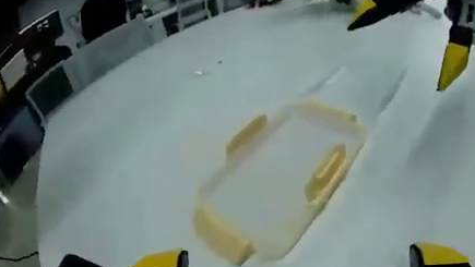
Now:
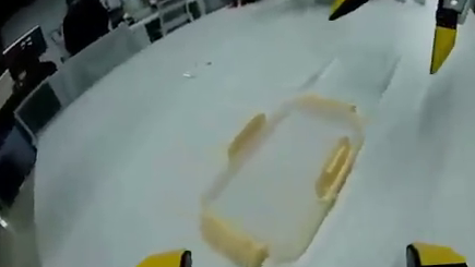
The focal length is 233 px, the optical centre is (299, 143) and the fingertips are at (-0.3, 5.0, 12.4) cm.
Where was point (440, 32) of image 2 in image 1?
[452, 48]
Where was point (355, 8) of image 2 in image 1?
[374, 21]
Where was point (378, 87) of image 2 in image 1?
[382, 99]
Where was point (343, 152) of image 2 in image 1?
[336, 158]
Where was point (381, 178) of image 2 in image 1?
[374, 187]
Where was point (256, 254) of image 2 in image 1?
[241, 250]
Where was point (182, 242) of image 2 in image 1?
[176, 236]
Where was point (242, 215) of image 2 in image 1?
[235, 212]
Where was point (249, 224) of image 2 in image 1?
[240, 221]
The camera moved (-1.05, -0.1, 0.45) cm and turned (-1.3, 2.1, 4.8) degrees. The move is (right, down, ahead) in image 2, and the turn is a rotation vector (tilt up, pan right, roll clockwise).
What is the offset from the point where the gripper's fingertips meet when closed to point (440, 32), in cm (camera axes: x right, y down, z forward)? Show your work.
Match in image 1: (452, 48)
Lens distortion: too large to triangulate
Estimated depth ≈ 17.0 cm
Right of the camera ≈ 13.2 cm
Down from the camera ≈ -10.5 cm
Offset = (right, down, depth) - fingertips = (13.2, -10.5, 17.0) - (-0.3, 5.0, 12.4) = (13.5, -15.5, 4.6) cm
Between the fingers? no
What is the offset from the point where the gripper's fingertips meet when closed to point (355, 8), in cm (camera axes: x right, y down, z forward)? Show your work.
Match in image 1: (374, 21)
Lens distortion: too large to triangulate
Estimated depth ≈ 23.2 cm
Right of the camera ≈ 6.5 cm
Down from the camera ≈ -15.8 cm
Offset = (right, down, depth) - fingertips = (6.5, -15.8, 23.2) - (-0.3, 5.0, 12.4) = (6.8, -20.8, 10.8) cm
Between the fingers? no
